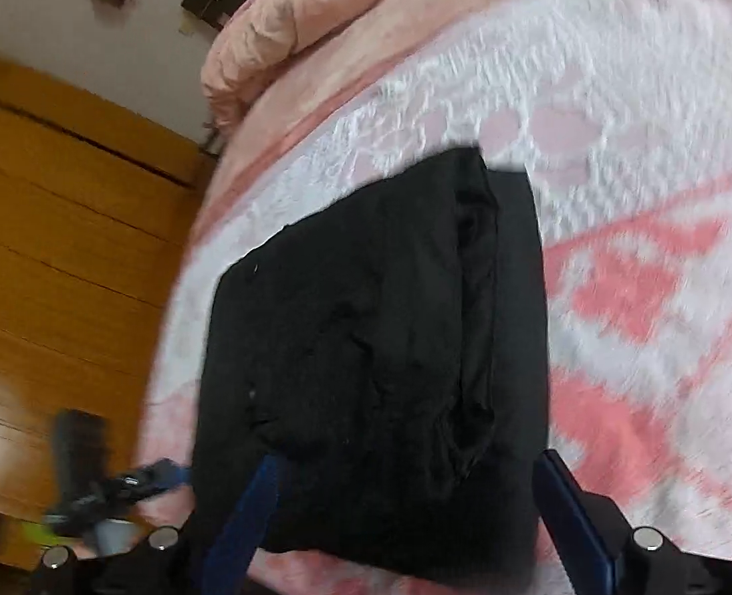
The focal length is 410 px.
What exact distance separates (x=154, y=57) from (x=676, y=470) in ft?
8.454

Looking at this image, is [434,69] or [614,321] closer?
[614,321]

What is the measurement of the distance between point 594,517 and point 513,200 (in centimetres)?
16.4

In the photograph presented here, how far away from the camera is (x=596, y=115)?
21.3 centimetres

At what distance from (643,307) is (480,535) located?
126mm

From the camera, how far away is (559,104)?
0.242 m

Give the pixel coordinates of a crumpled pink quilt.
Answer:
[338,2]

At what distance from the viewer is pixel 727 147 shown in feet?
0.451

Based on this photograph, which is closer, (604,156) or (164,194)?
(604,156)

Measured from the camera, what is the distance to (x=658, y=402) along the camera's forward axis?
0.432 ft

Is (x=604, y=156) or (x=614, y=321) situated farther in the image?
(x=604, y=156)

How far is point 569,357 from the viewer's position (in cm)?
17.2

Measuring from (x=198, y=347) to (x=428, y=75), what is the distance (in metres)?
0.496

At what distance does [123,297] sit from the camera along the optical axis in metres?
1.937

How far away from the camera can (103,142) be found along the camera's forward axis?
6.609ft

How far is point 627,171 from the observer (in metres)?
0.182

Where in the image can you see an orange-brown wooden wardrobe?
(4,263)

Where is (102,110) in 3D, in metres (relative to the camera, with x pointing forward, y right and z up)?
(2.029, -1.696, 1.249)

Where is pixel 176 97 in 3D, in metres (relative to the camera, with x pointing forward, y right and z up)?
(2.108, -1.168, 1.252)
